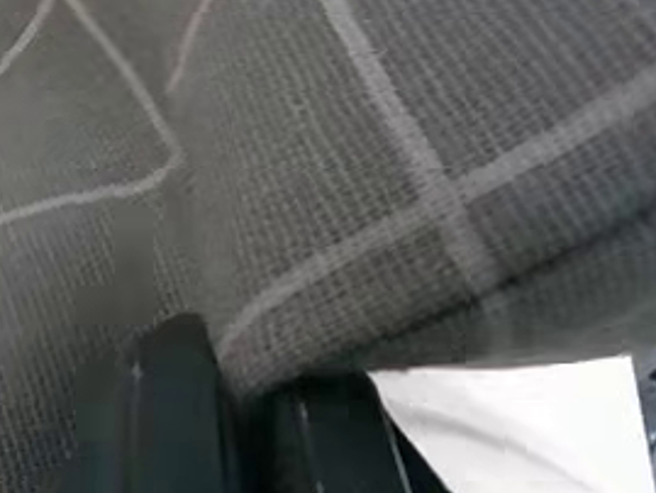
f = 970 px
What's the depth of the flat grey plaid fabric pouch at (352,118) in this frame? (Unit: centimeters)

Maybe 8.1cm.

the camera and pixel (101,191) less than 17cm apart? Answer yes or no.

yes

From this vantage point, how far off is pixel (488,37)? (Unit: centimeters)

8.1cm or so.

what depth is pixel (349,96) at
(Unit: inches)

About 3.3in.

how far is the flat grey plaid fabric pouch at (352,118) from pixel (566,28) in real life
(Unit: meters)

About 0.017m, straight-line.

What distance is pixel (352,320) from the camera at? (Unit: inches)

2.9in from the camera.

